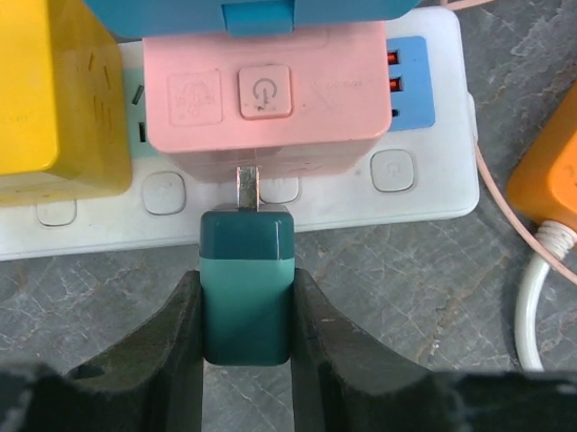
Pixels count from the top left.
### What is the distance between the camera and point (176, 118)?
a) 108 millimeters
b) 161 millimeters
a) 108 millimeters

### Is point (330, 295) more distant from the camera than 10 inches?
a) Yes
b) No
b) No

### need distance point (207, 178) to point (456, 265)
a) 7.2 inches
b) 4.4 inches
b) 4.4 inches

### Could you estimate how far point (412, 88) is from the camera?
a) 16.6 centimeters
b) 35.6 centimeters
a) 16.6 centimeters

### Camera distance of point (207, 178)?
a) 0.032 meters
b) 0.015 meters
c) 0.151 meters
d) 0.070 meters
c) 0.151 meters

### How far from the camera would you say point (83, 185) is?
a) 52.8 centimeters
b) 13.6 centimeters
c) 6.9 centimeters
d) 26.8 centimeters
b) 13.6 centimeters

